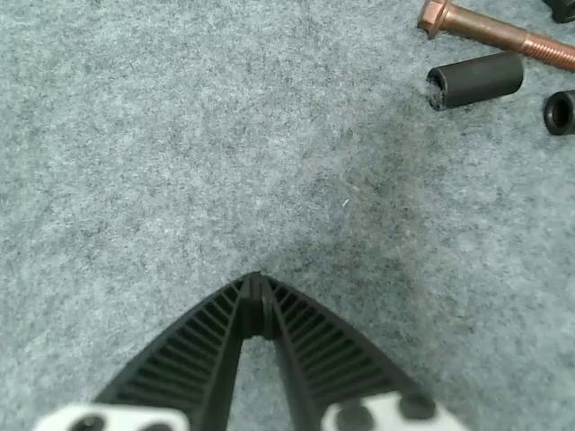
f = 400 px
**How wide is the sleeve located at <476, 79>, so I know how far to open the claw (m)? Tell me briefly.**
About 0.017 m across.

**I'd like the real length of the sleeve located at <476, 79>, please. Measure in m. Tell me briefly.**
around 0.034 m

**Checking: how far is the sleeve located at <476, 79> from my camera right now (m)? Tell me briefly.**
About 0.165 m.

